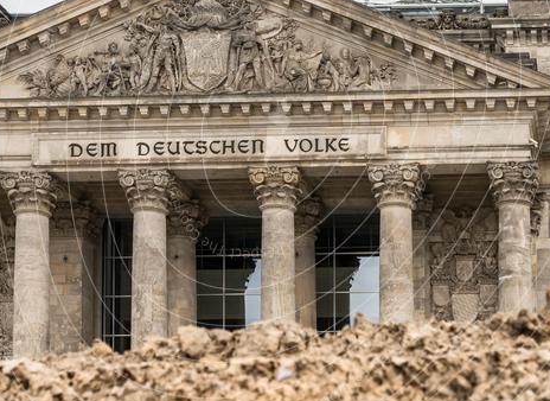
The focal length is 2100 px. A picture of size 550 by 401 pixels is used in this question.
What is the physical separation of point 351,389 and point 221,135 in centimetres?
2854

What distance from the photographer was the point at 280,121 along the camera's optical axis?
5913 centimetres

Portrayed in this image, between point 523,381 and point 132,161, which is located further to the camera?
point 132,161

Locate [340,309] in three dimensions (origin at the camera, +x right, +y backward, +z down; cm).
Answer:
(202, -6450, 333)

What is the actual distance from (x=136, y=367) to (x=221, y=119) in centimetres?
2685

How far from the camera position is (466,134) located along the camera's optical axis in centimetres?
5888

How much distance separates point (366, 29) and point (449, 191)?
616 centimetres

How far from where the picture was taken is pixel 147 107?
194ft

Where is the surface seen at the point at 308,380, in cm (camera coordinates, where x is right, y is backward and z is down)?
(51, -3180, 272)

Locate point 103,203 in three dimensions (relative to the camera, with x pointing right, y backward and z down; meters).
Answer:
(-5.17, -63.36, 0.09)

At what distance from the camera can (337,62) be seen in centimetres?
5925

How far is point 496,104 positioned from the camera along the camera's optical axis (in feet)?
192

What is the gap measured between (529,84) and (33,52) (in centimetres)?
1416

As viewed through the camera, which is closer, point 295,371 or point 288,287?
point 295,371

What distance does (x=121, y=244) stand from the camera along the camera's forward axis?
6529cm

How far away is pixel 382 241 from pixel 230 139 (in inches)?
205

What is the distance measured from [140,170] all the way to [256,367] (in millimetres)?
27393

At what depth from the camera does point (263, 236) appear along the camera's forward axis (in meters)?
59.0

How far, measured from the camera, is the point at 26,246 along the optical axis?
59.4 meters

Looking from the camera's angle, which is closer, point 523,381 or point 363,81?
point 523,381

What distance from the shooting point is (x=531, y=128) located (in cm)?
5931
